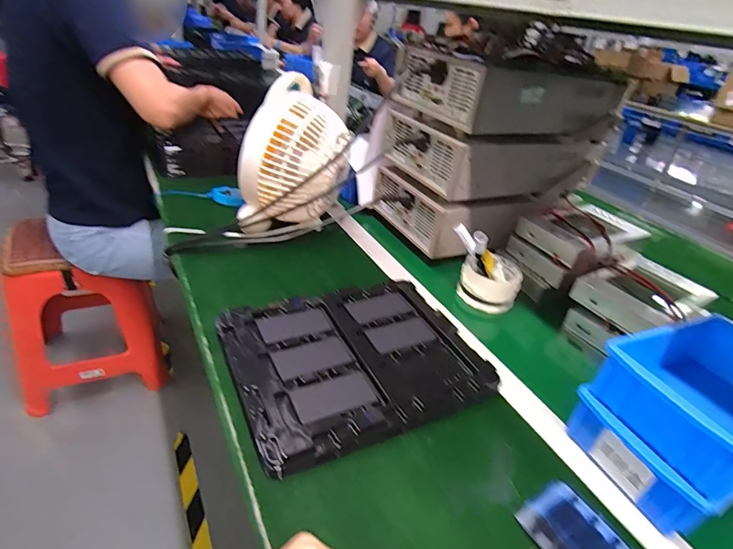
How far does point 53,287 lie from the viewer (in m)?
1.053

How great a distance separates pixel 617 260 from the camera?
716mm

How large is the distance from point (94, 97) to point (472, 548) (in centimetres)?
98.0

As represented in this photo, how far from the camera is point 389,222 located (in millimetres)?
835

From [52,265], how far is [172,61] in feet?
2.055

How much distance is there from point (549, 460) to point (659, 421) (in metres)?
0.112

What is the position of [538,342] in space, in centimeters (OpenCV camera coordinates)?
(29.0, 11.4, 70.9)

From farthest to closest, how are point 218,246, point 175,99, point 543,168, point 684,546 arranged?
point 175,99 > point 543,168 > point 218,246 > point 684,546

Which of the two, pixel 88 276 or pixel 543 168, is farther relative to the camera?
pixel 88 276

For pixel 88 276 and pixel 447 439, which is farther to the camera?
pixel 88 276

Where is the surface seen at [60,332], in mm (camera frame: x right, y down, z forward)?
(-1039, 198, 1434)

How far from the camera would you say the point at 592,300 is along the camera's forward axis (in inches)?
24.50

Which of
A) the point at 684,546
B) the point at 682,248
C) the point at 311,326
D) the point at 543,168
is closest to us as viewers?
the point at 684,546

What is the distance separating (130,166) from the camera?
936mm

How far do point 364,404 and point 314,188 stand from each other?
1.215 feet

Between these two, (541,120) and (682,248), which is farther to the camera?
(682,248)

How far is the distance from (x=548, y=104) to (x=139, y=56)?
0.739 metres

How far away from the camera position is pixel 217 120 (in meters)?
1.068

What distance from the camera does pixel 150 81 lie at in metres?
0.812

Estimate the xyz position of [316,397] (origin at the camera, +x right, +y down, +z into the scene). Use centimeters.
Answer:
(-5.1, 12.6, 43.3)

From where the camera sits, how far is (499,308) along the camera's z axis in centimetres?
65.0

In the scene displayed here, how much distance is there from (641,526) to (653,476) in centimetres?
4.6

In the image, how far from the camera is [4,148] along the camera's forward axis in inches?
82.88
